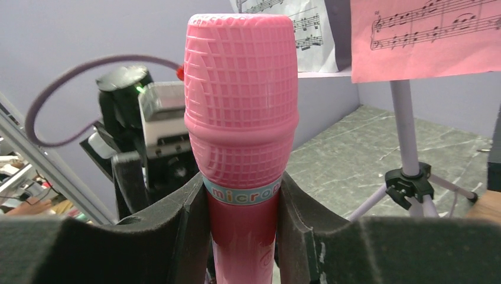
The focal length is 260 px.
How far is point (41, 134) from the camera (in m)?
0.683
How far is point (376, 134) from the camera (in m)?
0.845
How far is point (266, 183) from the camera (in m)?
0.100
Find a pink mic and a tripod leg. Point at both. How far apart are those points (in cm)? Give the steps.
Pink mic: at (240, 57), depth ≈ 7.8 cm
Tripod leg: at (376, 196), depth ≈ 38.5 cm
Difference across the image ≈ 21.7 cm
Depth difference = 38.5 − 7.8 = 30.7 cm
Straight-line distance = √(difference across the image² + depth difference²) = √(21.7² + 30.7²) = 37.6 cm
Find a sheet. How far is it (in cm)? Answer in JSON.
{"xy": [422, 38], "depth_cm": 17.4}
